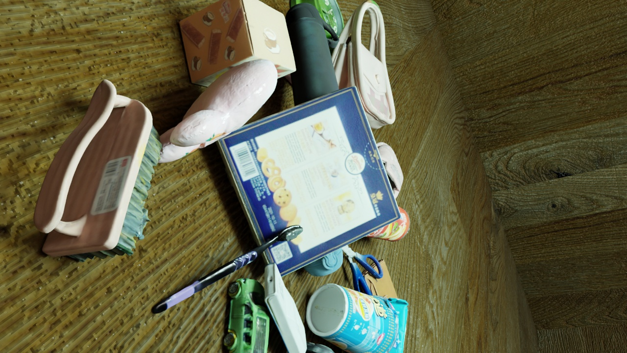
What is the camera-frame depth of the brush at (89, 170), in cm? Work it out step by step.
Opposite edges: (109, 80), (50, 256)
Real size across the view ≈ 14.8 cm
Apparent size = √((109 − 50)² + (256 − 80)²) = 186 px
Focal length ≈ 450 px
Depth = focal length × real size / apparent size = 450 × 14.8 / 186 = 35.8 cm
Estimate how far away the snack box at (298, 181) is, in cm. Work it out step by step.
Opposite edges: (282, 111), (336, 250)
Real size across the view ≈ 18.3 cm
Apparent size = √((336 − 282)² + (250 − 111)²) = 149 px
Depth = focal length × real size / apparent size = 450 × 18.3 / 149 = 55.3 cm
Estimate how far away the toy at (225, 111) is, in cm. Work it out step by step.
Opposite edges: (168, 162), (270, 61)
Real size across the view ≈ 14.8 cm
Apparent size = √((270 − 168)² + (162 − 61)²) = 144 px
Depth = focal length × real size / apparent size = 450 × 14.8 / 144 = 46.2 cm
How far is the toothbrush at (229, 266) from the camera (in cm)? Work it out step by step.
Opposite edges: (151, 311), (300, 227)
Real size across the view ≈ 17.5 cm
Apparent size = √((300 − 151)² + (311 − 227)²) = 171 px
Depth = focal length × real size / apparent size = 450 × 17.5 / 171 = 46.1 cm
